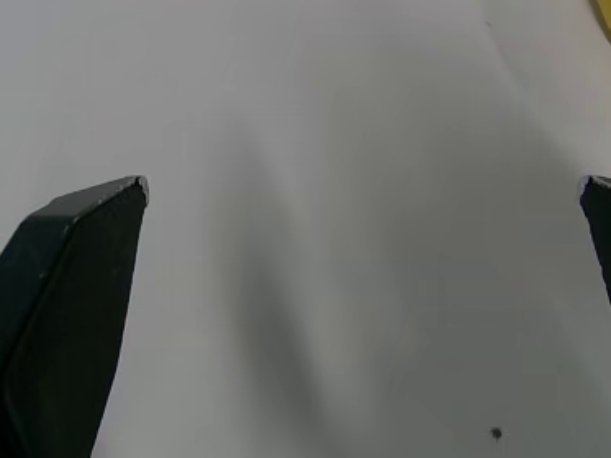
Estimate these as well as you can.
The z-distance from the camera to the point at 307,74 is 19.4cm.
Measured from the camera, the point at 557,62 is 17.4cm away.
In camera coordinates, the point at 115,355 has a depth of 9.0cm.
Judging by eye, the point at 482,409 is 14.7cm from the camera.
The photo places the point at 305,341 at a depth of 16.7cm.
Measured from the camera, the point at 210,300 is 17.7cm away.
